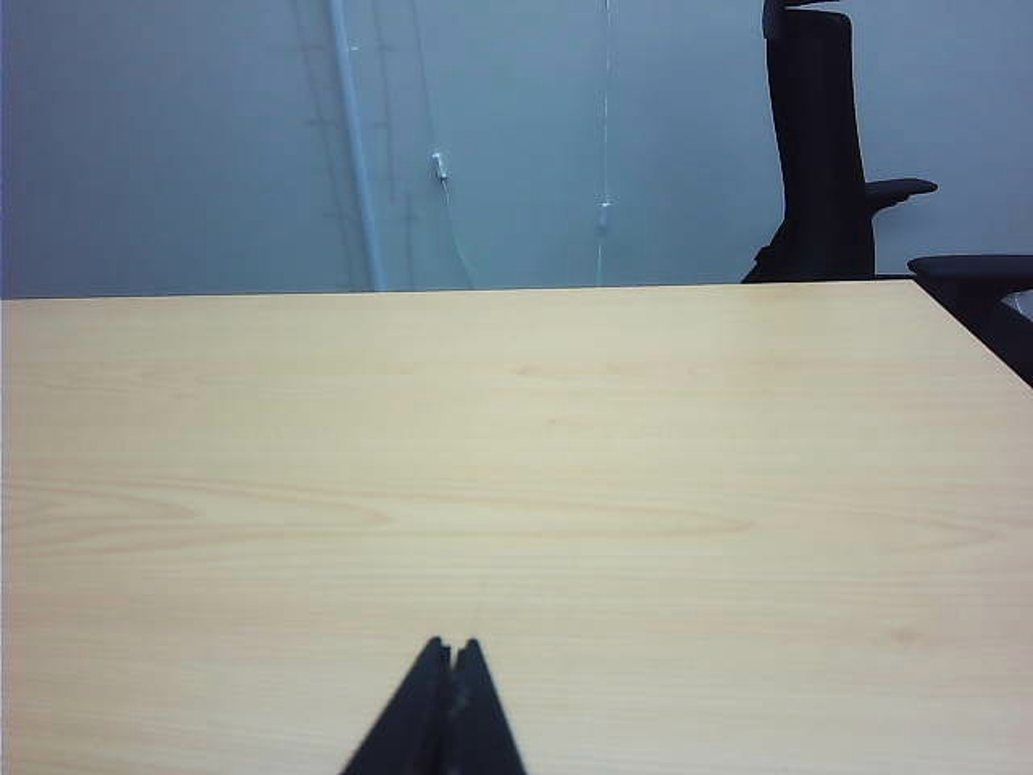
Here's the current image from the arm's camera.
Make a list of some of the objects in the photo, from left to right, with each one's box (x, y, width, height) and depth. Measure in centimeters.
- black office chair: [744, 0, 192, 283]; 127.1 cm
- black office chair: [909, 255, 124, 131]; 118.7 cm

